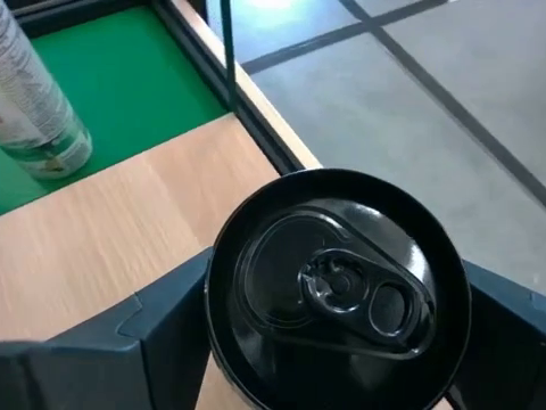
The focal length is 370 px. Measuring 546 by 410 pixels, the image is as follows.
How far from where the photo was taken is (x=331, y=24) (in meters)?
1.607

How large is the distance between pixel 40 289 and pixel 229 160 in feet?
0.466

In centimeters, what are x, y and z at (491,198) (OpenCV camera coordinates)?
(75.3, -2.2, 121.8)

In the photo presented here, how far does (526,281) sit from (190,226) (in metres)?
1.205

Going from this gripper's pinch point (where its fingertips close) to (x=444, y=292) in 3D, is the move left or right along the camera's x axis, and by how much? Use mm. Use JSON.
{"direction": "right", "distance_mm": 21}

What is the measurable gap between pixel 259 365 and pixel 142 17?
0.423m

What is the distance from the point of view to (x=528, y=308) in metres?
0.066

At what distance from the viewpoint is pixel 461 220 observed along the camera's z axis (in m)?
1.181

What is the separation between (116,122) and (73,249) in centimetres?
14.3

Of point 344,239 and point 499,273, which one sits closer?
point 344,239

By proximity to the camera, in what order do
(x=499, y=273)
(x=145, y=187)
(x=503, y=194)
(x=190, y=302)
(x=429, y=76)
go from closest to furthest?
(x=190, y=302), (x=145, y=187), (x=499, y=273), (x=503, y=194), (x=429, y=76)

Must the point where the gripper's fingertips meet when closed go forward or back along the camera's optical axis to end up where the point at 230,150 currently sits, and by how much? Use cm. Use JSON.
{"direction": "forward", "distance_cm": 16.5}

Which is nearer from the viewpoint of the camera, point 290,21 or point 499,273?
point 499,273

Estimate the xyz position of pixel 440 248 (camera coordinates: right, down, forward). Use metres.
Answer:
(0.039, 0.010, 0.083)

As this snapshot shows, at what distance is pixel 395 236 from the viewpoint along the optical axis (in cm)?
8.7

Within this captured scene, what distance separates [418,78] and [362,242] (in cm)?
159.6

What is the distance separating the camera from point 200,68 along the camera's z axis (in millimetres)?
355

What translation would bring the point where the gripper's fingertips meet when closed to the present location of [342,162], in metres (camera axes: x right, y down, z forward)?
(0.228, -0.167, 1.168)

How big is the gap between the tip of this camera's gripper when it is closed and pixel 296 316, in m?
0.034

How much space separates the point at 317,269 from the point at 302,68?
151.1 centimetres

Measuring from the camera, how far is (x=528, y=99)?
143.7 centimetres

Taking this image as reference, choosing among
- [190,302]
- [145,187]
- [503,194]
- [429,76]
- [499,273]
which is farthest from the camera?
[429,76]

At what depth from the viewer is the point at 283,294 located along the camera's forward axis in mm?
79

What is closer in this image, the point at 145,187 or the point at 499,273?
the point at 145,187

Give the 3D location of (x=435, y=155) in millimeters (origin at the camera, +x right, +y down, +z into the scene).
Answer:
(587, -179, 1297)

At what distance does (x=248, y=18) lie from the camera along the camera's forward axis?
5.273 ft

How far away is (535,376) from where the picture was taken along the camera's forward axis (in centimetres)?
6.1
